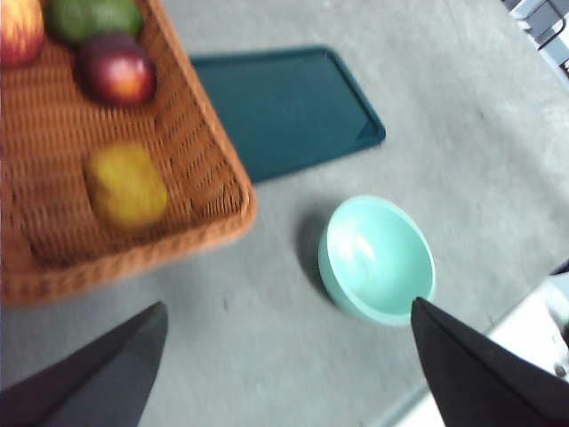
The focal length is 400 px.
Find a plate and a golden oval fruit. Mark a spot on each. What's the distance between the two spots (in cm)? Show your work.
Plate: at (283, 108), depth ~ 48.4 cm
Golden oval fruit: at (126, 186), depth ~ 30.2 cm
Gap in the image plane ~ 15.5 cm
Depth gap = 48.4 - 30.2 = 18.2 cm
Straight-line distance = sqrt(gap in the image plane**2 + depth gap**2) = sqrt(15.5**2 + 18.2**2) = 23.9 cm
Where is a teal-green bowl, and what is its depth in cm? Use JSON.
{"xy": [377, 257], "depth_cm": 44.5}
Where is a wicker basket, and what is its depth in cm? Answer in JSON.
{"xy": [227, 160], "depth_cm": 34.3}
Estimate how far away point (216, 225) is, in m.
0.311
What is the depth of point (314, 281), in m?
0.402
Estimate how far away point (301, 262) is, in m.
0.405
